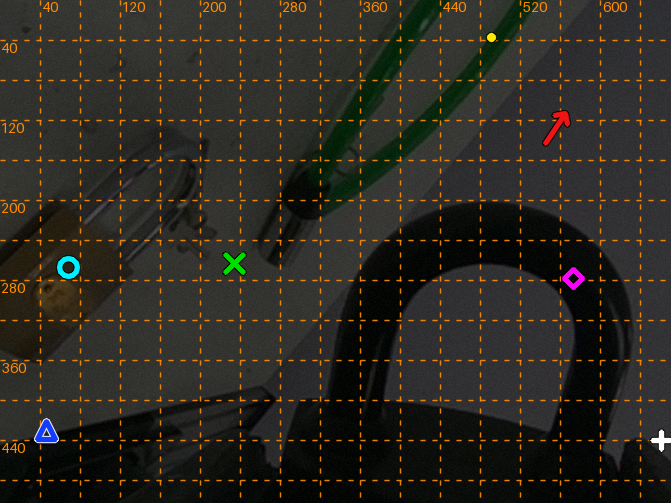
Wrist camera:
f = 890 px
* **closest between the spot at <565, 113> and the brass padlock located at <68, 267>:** the brass padlock located at <68, 267>
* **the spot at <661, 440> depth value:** 0.780 meters
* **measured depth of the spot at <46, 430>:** 0.456 meters
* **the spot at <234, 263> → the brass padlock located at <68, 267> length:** 0.190 meters
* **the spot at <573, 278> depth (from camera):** 0.117 meters
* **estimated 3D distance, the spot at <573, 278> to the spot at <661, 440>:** 0.737 meters
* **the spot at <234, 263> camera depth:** 0.510 meters
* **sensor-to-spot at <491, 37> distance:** 0.594 meters
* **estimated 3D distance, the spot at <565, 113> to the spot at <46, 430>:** 0.554 meters
